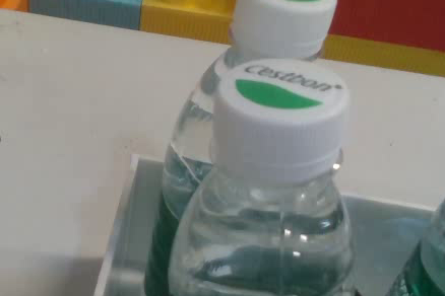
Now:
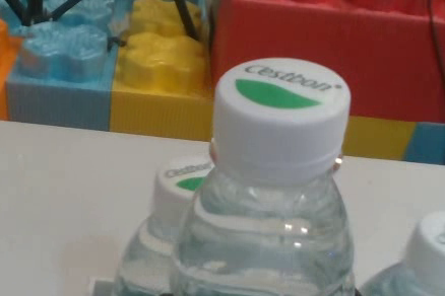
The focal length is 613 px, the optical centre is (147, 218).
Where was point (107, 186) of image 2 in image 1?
[140, 85]
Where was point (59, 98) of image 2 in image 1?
[85, 10]
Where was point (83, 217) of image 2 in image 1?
[114, 115]
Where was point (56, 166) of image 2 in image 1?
[84, 62]
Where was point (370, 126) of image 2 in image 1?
[420, 58]
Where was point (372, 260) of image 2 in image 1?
[437, 178]
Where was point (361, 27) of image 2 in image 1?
out of view
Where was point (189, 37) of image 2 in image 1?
out of view
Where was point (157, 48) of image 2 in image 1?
out of view
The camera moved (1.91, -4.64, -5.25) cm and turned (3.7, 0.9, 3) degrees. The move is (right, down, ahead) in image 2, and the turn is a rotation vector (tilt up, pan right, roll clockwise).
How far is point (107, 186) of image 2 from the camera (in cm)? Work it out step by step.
Match in image 1: (140, 85)
Lens distortion: small
Without the rotation = (140, 85) rotated by (-3.7, -0.9, -3) degrees = (125, 127)
Parallax in y = 127 − 186 = -59 px
Pixels from centre = 127 − 218 = -91 px
Depth = (focal length × move down − pixels from centre × move ahead) ÷ parallax = (613 × (-4.64) − (-91) × (-5.25)) ÷ (-59) = (-2844.32 − 477.75) ÷ (-59) = -3322.07 ÷ (-59) = 56.3 cm
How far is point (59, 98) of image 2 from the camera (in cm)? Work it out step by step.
Match in image 1: (85, 10)
Lens distortion: small
Without the rotation = (85, 10) rotated by (-3.7, -0.9, -3) degrees = (67, 57)
Parallax in y = 57 − 98 = -41 px
Pixels from centre = 57 − 218 = -161 px
Depth = (focal length × move down − pixels from centre × move ahead) ÷ parallax = (613 × (-4.64) − (-161) × (-5.25)) ÷ (-41) = (-2844.32 − 845.25) ÷ (-41) = -3689.57 ÷ (-41) = 90.0 cm
